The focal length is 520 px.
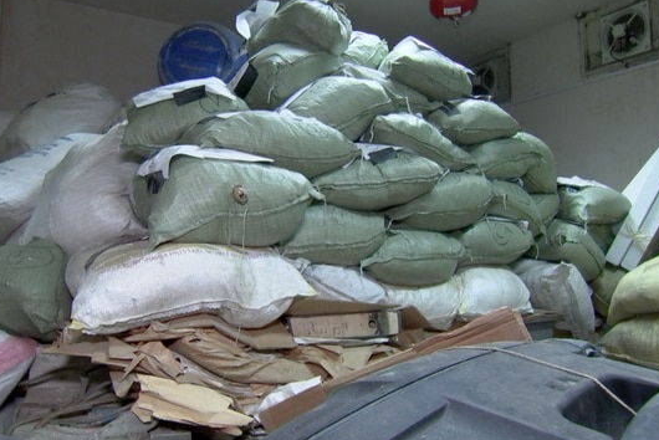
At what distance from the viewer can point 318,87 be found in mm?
1566

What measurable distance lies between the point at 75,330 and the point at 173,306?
0.20 metres

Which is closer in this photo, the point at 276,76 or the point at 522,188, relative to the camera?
the point at 276,76

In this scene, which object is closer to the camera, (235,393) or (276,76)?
(235,393)

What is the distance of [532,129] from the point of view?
3529 millimetres

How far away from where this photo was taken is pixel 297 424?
0.62 meters

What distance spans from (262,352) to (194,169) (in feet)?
1.60

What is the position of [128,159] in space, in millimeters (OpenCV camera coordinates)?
(-584, -175, 1484)

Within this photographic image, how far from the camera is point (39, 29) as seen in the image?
9.87ft

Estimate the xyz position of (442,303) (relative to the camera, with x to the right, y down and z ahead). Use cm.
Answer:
(34, 26, 159)

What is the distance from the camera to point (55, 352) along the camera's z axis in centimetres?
114

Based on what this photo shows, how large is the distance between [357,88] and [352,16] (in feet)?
5.93

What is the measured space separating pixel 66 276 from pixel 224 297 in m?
0.45

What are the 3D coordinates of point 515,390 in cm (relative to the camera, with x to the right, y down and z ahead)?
(22, 20, 62)

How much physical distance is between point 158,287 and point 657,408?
2.96 feet

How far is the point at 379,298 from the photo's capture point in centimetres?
147

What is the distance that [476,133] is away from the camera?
184 centimetres

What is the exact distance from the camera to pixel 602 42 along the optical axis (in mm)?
3108

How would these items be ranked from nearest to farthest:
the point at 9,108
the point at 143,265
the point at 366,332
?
1. the point at 143,265
2. the point at 366,332
3. the point at 9,108

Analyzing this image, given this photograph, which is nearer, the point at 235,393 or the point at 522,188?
the point at 235,393

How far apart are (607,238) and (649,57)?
4.15 feet

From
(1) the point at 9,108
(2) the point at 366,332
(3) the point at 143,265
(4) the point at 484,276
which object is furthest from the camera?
(1) the point at 9,108

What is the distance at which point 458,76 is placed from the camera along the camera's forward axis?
5.95ft
